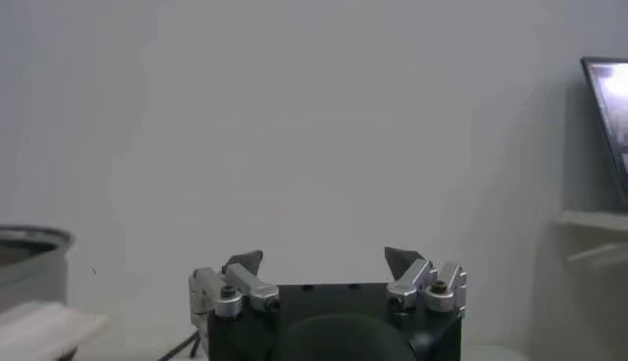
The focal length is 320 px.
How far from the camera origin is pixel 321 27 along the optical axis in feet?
1.586

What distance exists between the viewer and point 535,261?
0.527 meters

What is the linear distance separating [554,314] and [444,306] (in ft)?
1.755

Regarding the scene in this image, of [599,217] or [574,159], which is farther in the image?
[574,159]

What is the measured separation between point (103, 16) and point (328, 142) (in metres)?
0.366

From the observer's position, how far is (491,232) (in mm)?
518

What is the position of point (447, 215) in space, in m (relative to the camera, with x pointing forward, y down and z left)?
(0.509, 0.053, -0.207)

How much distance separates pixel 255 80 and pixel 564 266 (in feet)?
1.922

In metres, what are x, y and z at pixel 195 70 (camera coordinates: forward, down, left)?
(0.464, -0.162, 0.177)

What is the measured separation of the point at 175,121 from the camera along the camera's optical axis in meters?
0.461

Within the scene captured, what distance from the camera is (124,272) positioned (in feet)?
1.482

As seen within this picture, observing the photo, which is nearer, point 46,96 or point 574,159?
point 46,96

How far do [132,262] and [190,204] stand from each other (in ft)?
0.374

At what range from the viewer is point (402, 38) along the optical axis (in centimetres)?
50.2

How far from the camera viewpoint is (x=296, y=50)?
48.0cm

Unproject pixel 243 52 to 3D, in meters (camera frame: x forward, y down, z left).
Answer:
(0.471, -0.190, 0.109)

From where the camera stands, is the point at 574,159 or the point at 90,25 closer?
the point at 90,25

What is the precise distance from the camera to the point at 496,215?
0.519 metres

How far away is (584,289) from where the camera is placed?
0.537 meters

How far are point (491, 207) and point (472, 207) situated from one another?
3.3cm

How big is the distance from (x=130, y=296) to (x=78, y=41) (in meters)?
0.367
